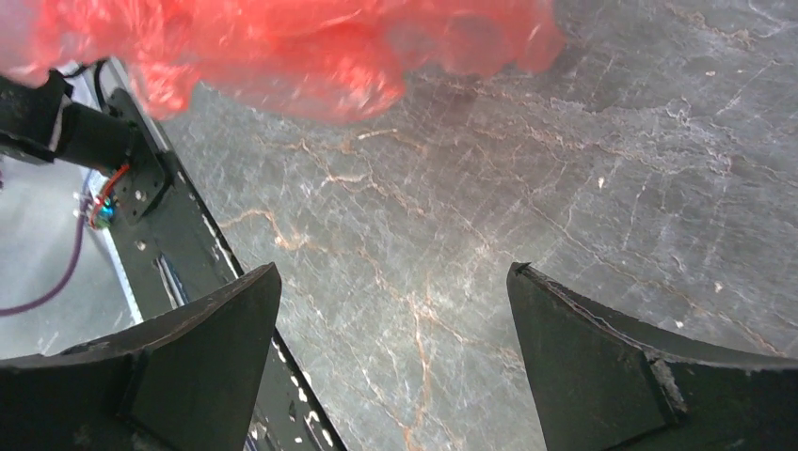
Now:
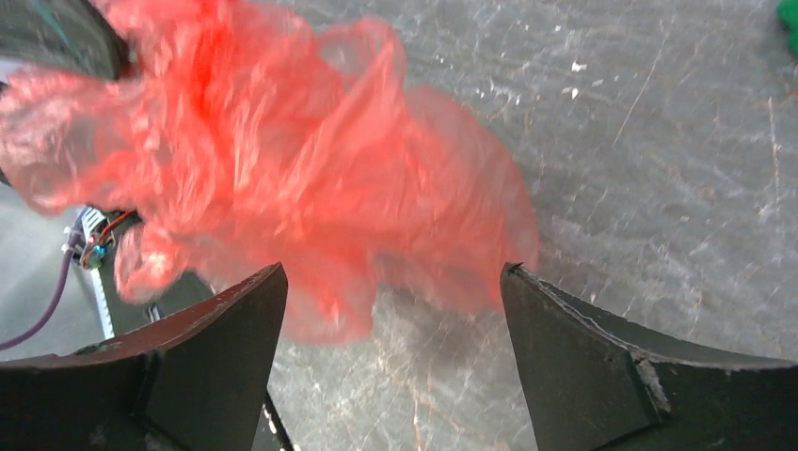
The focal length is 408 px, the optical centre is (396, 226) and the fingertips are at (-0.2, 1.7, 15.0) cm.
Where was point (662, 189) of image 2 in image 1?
[681, 43]
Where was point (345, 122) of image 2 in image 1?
out of view
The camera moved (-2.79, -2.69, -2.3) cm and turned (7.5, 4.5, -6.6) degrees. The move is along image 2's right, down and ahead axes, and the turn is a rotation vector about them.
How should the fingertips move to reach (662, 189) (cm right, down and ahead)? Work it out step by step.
Same point in image 1: (681, 43)
Lens distortion: small
Without the rotation = (681, 43) rotated by (-7.5, -4.5, 6.6) degrees = (639, 140)
Parallax in y = 140 - 189 = -49 px
Pixels from centre = 140 - 226 = -86 px
Depth = (focal length * move down - pixels from centre * move ahead) / parallax = (408 * (-2.69) - (-86) * (-2.3)) / (-49) = (-1097.52 - 197.8) / (-49) = -1295.32 / (-49) = 26.4 cm
Right of the camera ~ 17.3 cm
Down from the camera ~ -2.5 cm
From the fingertips = (right, down, depth) - fingertips = (17.3, -2.5, 26.4) - (-0.2, 1.7, 15.0) = (17.5, -4.2, 11.4) cm
Between the fingers? no
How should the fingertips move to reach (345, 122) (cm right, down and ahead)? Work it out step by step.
Same point in image 1: out of view, so can't triangulate
Estimated depth ~ 14.0 cm
Right of the camera = (x - centre x) * depth / focal length = (345 - 396) * 14.0 / 408 = -1.8 cm
Down from the camera = (y - centre y) * depth / focal length = (122 - 226) * 14.0 / 408 = -3.6 cm
From the fingertips = (right, down, depth) - fingertips = (-1.8, -3.6, 14.0) - (-0.2, 1.7, 15.0) = (-1.6, -5.3, -1.0) cm
Between the fingers? no
